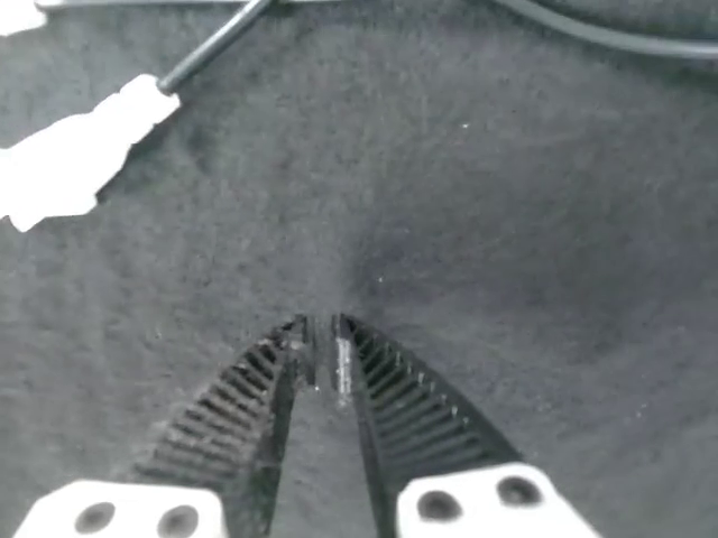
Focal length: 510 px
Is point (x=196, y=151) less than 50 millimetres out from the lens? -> no
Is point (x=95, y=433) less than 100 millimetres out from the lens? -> no
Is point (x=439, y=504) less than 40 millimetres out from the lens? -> no
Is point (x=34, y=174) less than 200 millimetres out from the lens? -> yes
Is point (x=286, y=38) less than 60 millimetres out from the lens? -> no
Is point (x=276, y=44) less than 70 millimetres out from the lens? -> no
